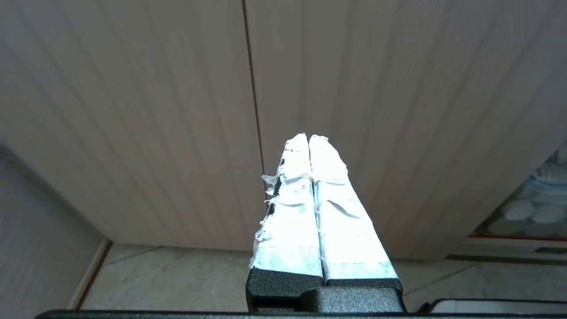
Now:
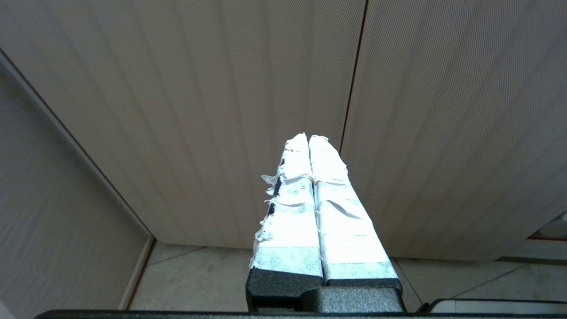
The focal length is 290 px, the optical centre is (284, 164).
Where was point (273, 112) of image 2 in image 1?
[185, 112]
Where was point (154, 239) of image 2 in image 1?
[109, 239]
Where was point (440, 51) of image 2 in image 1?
[327, 50]
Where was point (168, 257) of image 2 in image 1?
[124, 257]
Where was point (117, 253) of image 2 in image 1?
[65, 253]
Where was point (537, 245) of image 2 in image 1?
[484, 243]
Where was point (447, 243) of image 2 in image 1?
[392, 242]
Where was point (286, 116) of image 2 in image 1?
[198, 116]
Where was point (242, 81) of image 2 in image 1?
[147, 81]
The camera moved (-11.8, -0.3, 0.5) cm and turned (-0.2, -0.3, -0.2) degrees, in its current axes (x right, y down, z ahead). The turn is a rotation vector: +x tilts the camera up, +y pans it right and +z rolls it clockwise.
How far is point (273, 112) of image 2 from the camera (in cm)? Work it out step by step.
Same point in image 1: (185, 112)
Lens distortion: small
Corrected for the turn = (185, 112) rotated by (0.2, 0.3, 0.2) degrees = (187, 111)
Shift in x = 187 − 273 = -86 px
Pixels from centre = 187 − 284 = -97 px
Depth = (focal length × move right − pixels from centre × move ahead) / shift = (290 × (-11.8) − (-97) × 0.5) / (-86) = (-3422 − (-48.5)) / (-86) = -3373.5 / (-86) = 39.2 cm
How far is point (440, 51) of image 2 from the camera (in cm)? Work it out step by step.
Same point in image 1: (327, 50)
Lens distortion: small
Corrected for the turn = (327, 50) rotated by (0.2, 0.3, 0.2) degrees = (329, 49)
Shift in x = 329 − 440 = -111 px
Pixels from centre = 329 − 284 = 45 px
Depth = (focal length × move right − pixels from centre × move ahead) / shift = (290 × (-11.8) − 45 × 0.5) / (-111) = (-3422 − 22.5) / (-111) = -3444.5 / (-111) = 31.0 cm
